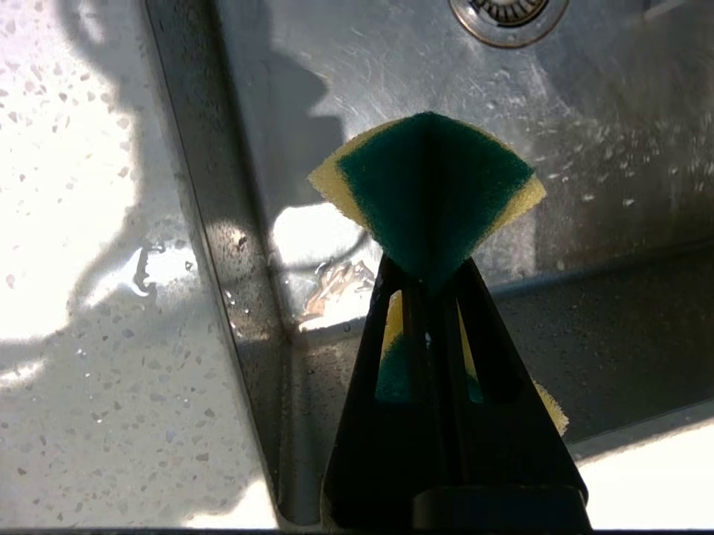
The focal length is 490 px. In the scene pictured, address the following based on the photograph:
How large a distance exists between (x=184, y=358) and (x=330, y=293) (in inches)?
9.18

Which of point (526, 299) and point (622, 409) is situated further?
point (526, 299)

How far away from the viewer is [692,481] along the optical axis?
0.821 ft

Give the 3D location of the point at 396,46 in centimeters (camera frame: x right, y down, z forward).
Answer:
(3.3, -18.1, 39.5)

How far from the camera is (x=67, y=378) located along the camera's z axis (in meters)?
0.176

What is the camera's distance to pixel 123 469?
186 millimetres

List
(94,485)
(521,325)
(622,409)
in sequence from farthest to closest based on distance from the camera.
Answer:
(521,325) → (622,409) → (94,485)

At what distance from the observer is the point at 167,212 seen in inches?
6.80

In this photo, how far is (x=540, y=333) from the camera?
365 mm

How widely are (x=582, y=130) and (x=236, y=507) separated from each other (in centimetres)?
41.4

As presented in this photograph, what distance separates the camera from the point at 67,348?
0.174 m

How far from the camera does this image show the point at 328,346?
40.2 cm

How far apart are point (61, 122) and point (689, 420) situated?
1.041 ft

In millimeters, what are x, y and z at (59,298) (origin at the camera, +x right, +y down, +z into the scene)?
(-102, 11, 171)

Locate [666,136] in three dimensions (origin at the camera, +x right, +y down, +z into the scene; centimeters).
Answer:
(29.8, -12.7, 44.9)

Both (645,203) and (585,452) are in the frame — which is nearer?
(585,452)

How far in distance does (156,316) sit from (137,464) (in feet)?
0.194

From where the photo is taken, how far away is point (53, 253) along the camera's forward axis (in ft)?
0.551

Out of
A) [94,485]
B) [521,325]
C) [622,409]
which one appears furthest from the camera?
[521,325]

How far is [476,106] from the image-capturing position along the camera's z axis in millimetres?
413

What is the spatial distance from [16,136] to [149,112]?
0.133ft

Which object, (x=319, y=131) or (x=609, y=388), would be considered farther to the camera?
(x=319, y=131)

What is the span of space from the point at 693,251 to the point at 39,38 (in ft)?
1.734
